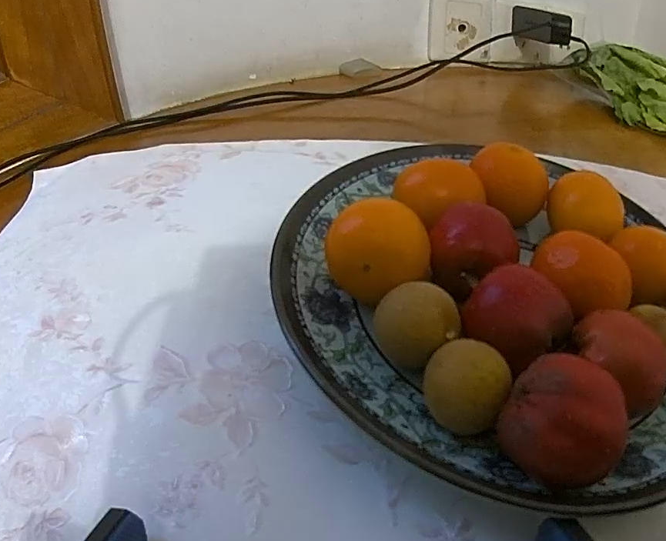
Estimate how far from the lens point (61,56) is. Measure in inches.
13.0
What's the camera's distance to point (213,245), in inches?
8.0
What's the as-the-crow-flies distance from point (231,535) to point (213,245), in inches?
5.1
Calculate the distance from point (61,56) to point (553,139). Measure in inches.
16.1
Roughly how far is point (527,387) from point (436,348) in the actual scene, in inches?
1.2
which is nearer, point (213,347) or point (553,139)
point (213,347)
